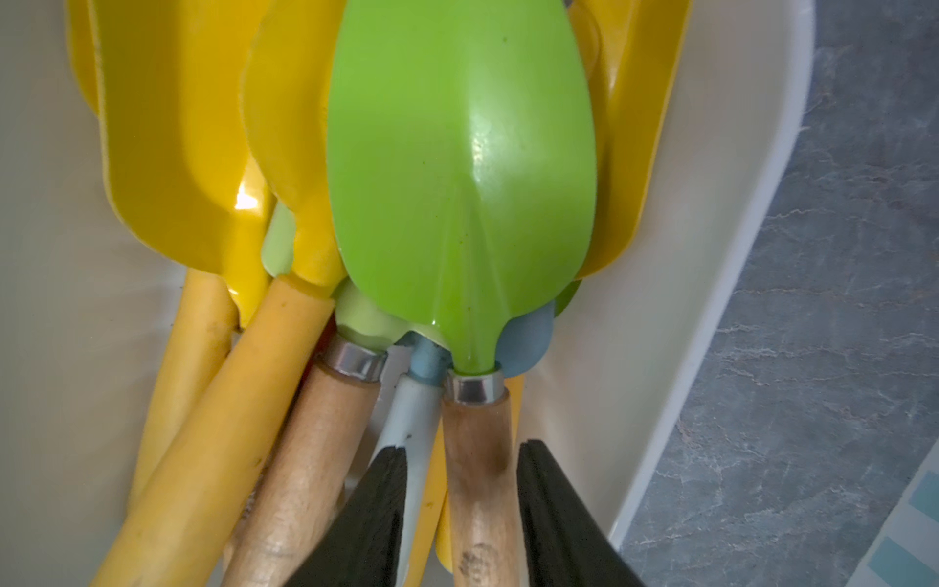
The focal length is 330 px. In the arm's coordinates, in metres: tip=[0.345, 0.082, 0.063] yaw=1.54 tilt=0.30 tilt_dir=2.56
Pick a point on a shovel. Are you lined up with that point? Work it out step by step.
Shovel: at (461, 168)
Spot straight below the gripper: (464, 472)
Error right in the image ≈ -0.001 m
Error up in the image ≈ 0.079 m
Image right, in the arm's axes = (cos(yaw), sin(yaw)) = (cos(1.54), sin(1.54)) = (0.031, 1.000)
Image up, in the arm's axes = (-sin(yaw), cos(yaw)) = (-1.000, 0.031)
Move = error right × image right + error up × image up = -0.001 × (0.031, 1.000) + 0.079 × (-1.000, 0.031) = (-0.079, 0.001) m
Target = tip + move = (0.345, 0.082) + (-0.079, 0.001) = (0.266, 0.083) m
Distance to move = √((-0.079)² + 0.001²) = 0.079 m
Lined up (within 0.02 m)? 0.079 ≥ 0.02, so no
